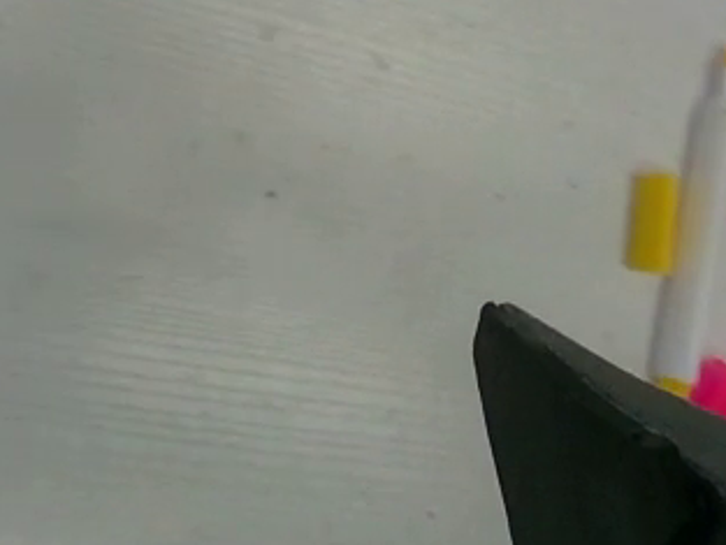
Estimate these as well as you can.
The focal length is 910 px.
Operator: Distance of the point at (641,386) from the lens? Reply in plain English.
Robot: From where the picture was taken, the point at (641,386) is about 11.4 cm away.
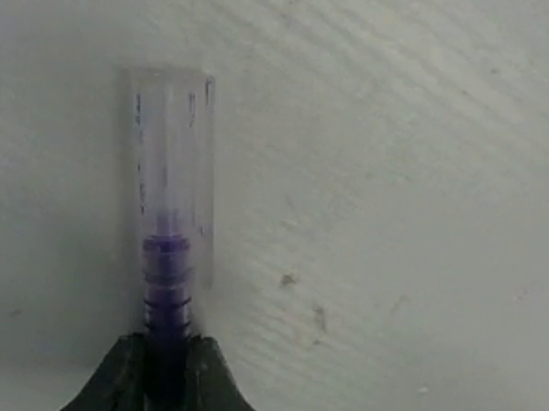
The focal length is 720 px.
Operator: Distance of the point at (223,410) from the lens? Reply in plain English.
Robot: From where the picture was taken, the point at (223,410) is about 10.0 cm away.
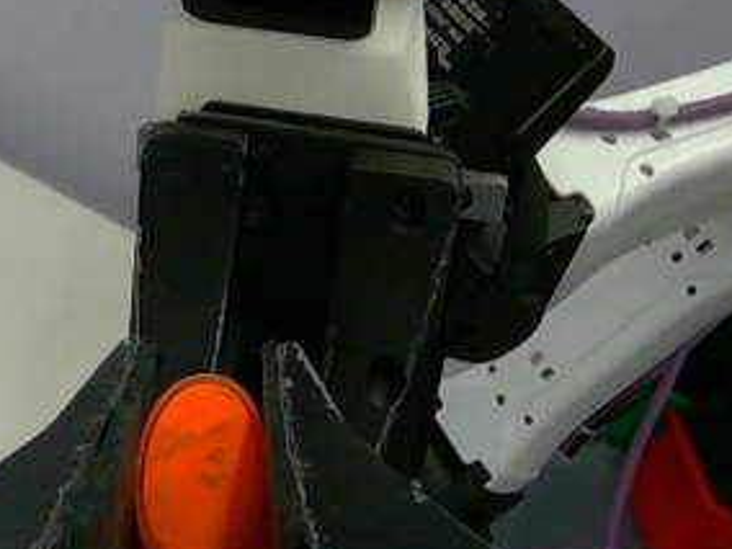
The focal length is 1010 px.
Operator: Distance of the point at (356,377) from the lens? Reply in plain English.
Robot: From where the picture was taken, the point at (356,377) is about 19.8 cm away.
